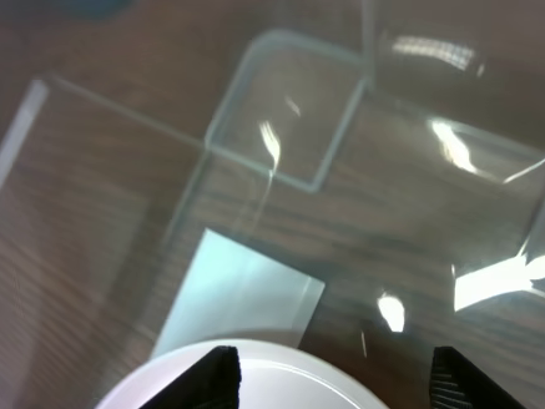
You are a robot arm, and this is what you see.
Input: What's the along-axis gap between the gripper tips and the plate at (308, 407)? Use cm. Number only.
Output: 5.8
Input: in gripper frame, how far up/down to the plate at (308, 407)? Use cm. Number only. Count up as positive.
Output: -7.9
